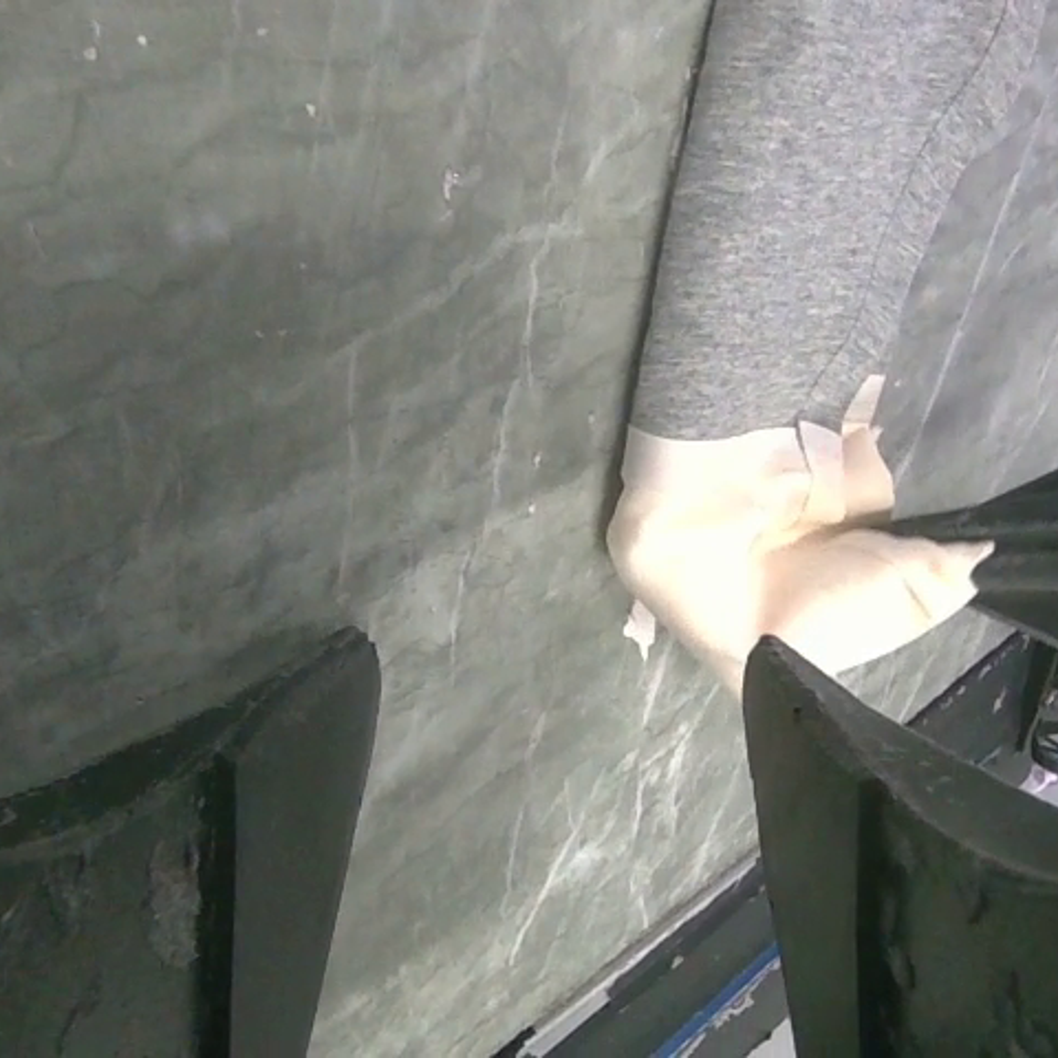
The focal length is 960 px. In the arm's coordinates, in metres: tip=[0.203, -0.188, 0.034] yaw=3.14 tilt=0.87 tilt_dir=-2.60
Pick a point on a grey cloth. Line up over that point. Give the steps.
Grey cloth: at (854, 93)
Spot straight below the gripper: (453, 585)
Error right in the image: about 0.085 m
Error up in the image: about 0.076 m
Image right, in the arm's axes = (cos(yaw), sin(yaw)) = (cos(3.14), sin(3.14)) = (-1.000, 0.002)
Image up, in the arm's axes = (-sin(yaw), cos(yaw)) = (-0.002, -1.000)
Move = error right * image right + error up * image up = 0.085 * (-1.000, 0.002) + 0.076 * (-0.002, -1.000) = (-0.085, -0.076) m
Goal = tip + move = (0.203, -0.188) + (-0.085, -0.076) = (0.118, -0.264) m
Length of the move = sqrt((-0.085)^2 + (-0.076)^2) = 0.114 m
Already lined up (within 0.02 m)? 0.114 >= 0.02, so no
